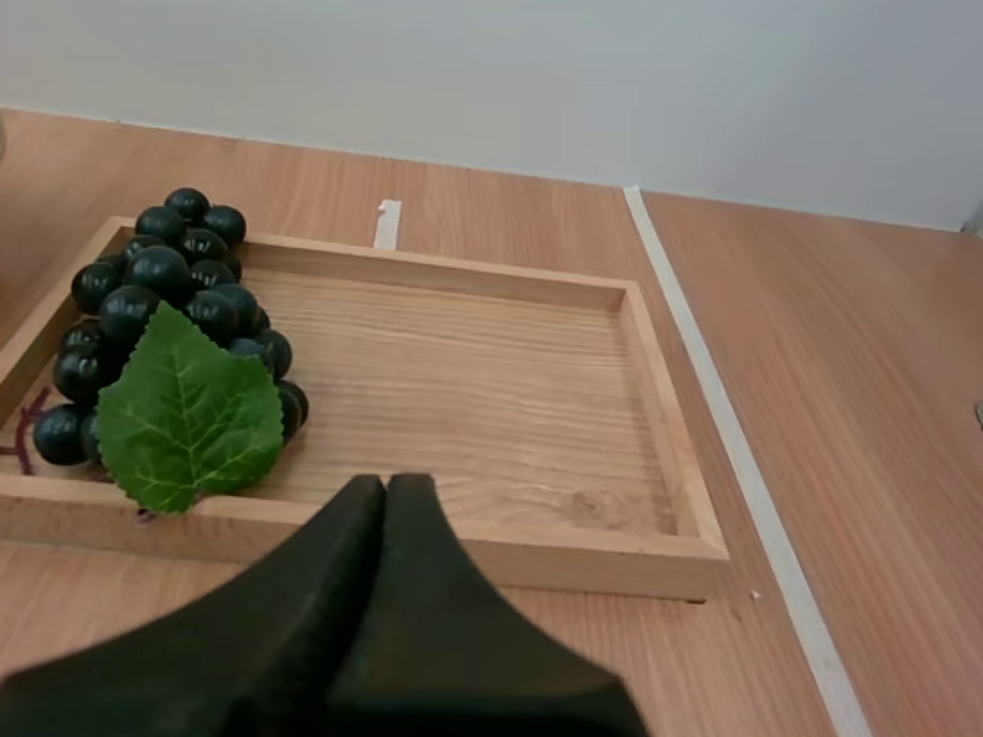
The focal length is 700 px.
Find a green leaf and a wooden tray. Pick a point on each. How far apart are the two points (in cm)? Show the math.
Green leaf: at (191, 414), depth ≈ 21.3 cm
Wooden tray: at (514, 383), depth ≈ 30.4 cm
Gap across the image ≈ 10.5 cm
Depth gap = 30.4 - 21.3 = 9.1 cm
Distance = √(gap across the image² + depth gap²) = √(10.5² + 9.1²) = 13.9 cm
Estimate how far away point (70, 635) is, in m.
0.202
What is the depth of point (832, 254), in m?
0.460
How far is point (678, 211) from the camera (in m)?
0.477
